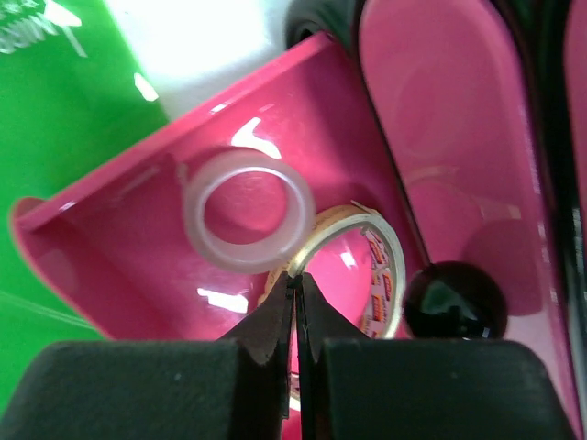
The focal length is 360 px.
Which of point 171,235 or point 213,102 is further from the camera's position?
point 171,235

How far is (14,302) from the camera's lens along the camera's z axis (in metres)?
0.147

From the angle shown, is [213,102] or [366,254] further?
[366,254]

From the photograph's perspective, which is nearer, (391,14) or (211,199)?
(391,14)

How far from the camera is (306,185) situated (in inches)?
6.29

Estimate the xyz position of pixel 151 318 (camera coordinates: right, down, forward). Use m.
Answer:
(-0.063, 0.042, 0.156)

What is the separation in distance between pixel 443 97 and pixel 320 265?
11.6 cm

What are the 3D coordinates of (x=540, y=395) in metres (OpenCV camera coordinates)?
(0.021, 0.015, 0.031)

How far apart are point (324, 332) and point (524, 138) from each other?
59mm

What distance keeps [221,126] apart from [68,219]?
0.069m

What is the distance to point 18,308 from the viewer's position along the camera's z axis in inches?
5.84

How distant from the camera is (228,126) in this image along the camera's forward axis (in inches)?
5.84

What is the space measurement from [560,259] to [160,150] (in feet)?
0.435

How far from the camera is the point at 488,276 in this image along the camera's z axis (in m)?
0.105

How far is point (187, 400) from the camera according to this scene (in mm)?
31

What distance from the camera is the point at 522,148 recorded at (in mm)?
73

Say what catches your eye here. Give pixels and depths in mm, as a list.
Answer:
- tape roll (387, 266): 178 mm
- pink tray (111, 248): 148 mm

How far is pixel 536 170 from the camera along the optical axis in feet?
0.238
